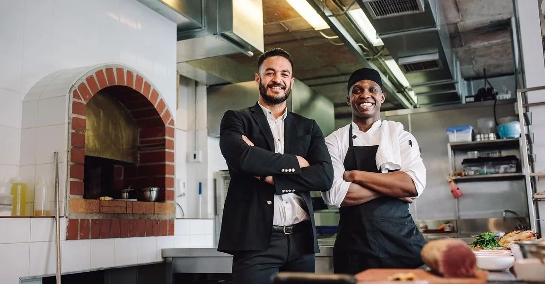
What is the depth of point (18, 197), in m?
3.008
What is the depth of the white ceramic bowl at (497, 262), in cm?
137.5
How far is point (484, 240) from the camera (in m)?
2.127
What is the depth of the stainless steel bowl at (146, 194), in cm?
377.5
